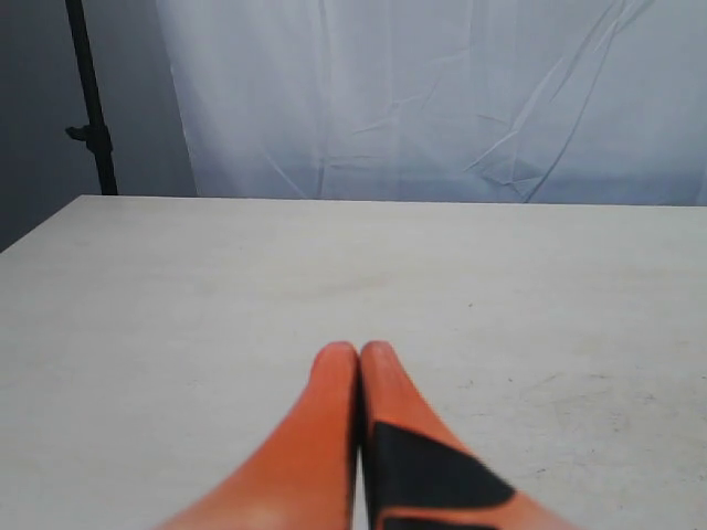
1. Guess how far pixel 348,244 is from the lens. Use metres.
About 0.584m
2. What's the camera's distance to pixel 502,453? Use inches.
About 13.3in
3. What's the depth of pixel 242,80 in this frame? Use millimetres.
About 702mm
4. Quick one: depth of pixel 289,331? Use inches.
About 17.7in
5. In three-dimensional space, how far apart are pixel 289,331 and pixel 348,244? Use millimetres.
About 160mm
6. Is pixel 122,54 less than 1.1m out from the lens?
Yes
